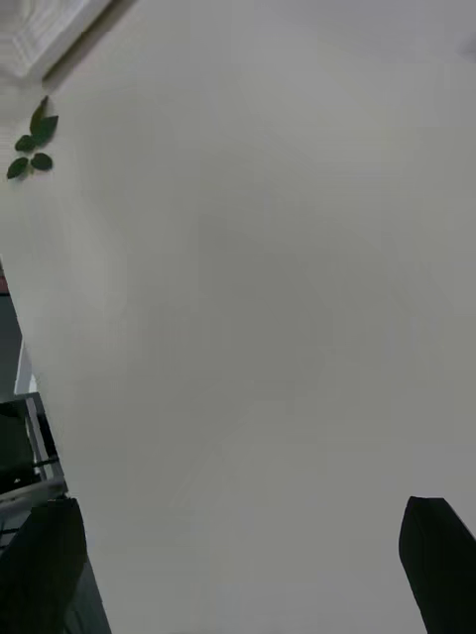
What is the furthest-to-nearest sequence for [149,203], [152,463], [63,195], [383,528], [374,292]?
[63,195], [149,203], [152,463], [374,292], [383,528]

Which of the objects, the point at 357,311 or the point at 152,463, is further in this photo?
the point at 152,463

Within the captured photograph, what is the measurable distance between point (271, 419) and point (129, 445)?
0.518ft

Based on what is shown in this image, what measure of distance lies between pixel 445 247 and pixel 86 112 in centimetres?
53.7

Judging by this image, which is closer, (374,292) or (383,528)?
(383,528)

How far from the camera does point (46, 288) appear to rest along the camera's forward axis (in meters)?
0.52

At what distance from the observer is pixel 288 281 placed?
0.37 m

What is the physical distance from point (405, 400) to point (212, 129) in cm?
36.5

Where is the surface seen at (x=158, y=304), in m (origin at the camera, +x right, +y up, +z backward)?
(-0.082, 0.015, -0.429)

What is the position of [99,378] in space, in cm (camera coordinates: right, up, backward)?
(-15.1, -6.9, -44.0)

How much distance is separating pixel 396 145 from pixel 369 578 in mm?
361

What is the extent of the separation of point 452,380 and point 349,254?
0.440 feet

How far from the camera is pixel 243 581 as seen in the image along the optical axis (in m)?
0.32

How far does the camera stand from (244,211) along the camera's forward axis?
0.41 metres

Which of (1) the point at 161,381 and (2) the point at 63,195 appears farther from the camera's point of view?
(2) the point at 63,195

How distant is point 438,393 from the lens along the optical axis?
0.29m

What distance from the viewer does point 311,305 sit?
352 mm

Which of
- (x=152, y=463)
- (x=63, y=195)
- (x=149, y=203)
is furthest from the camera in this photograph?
(x=63, y=195)

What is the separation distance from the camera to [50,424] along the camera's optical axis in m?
0.46

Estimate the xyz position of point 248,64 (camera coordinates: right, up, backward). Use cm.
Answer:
(1.8, 30.3, -46.1)

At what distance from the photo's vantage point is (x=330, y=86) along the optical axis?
402 millimetres

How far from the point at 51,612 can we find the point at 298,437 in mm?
266

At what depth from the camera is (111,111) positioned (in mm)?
554
